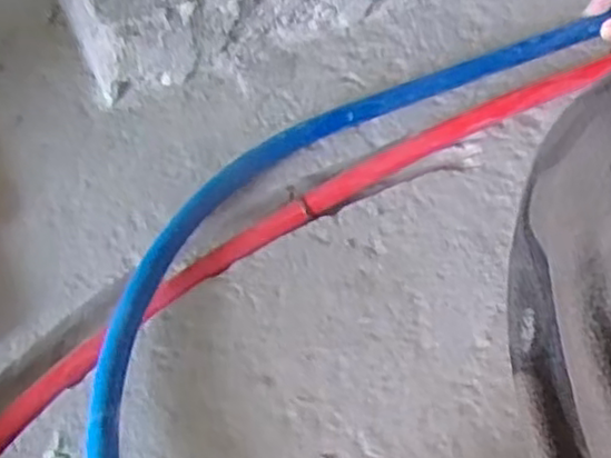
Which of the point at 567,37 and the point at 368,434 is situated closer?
the point at 368,434

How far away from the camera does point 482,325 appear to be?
0.542 meters

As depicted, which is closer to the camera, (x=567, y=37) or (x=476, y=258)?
(x=476, y=258)

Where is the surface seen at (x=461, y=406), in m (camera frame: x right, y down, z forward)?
(0.105, 0.119, 0.511)

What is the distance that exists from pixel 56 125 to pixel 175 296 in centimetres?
19.8

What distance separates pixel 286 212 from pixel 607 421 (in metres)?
0.431

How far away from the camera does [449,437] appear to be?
0.501 meters

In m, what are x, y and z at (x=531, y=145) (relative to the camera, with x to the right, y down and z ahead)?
(0.191, -0.071, 0.639)

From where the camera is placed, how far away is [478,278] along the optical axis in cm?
56.5

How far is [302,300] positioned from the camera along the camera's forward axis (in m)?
0.550

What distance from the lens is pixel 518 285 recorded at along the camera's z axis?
0.208 meters

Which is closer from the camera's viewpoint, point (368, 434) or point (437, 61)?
point (368, 434)

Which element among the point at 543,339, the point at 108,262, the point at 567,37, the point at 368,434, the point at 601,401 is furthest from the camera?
the point at 567,37

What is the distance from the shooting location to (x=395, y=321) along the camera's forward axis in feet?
1.788

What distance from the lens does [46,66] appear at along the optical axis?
0.667 meters

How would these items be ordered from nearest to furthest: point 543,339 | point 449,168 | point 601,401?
point 601,401
point 543,339
point 449,168

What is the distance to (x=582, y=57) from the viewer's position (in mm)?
693

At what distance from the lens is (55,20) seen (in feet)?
2.272

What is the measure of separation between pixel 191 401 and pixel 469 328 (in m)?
0.201

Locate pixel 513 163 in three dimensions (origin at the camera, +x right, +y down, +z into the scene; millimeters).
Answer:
(172, -54, 627)

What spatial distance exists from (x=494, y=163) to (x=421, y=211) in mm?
83

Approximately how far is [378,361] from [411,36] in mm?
327

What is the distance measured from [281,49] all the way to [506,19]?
0.220 metres
